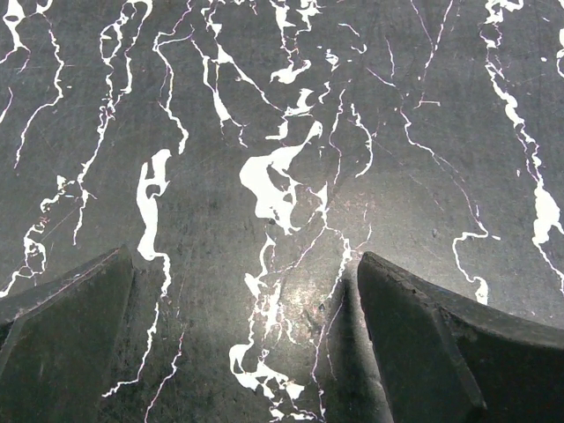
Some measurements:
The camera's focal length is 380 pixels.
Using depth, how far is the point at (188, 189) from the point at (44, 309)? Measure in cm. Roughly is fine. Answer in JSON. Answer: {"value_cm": 9}
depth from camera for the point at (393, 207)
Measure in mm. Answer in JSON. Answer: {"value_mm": 175}
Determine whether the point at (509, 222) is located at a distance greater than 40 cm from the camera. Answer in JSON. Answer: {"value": false}
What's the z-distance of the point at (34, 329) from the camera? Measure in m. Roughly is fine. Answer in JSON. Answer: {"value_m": 0.08}
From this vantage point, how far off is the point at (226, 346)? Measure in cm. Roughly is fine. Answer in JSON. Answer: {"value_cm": 15}
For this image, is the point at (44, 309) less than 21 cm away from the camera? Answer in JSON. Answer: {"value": true}
